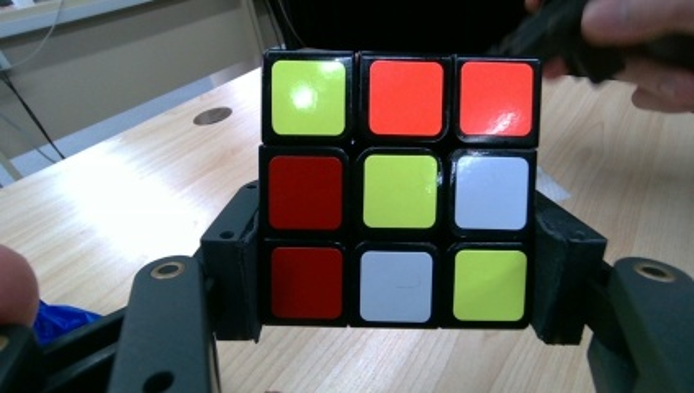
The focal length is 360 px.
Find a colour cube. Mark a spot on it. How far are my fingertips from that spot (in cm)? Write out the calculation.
Where the fingertips would meet: pixel (378, 202), depth ≈ 11.2 cm
Colour cube: pixel (401, 131), depth ≈ 7.9 cm
Ahead = object depth − fingertip depth = 7.9 − 11.2 = -3.3 cm
Right of the fingertips ≈ 0.2 cm
Down from the fingertips ≈ -1.6 cm
Distance = √(ahead² + right² + down²) = √((-3.3)² + 0.2² + (-1.6)²) = 3.7 cm
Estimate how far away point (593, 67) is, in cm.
19.7
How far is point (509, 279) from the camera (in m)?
0.079
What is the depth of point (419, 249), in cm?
7.9
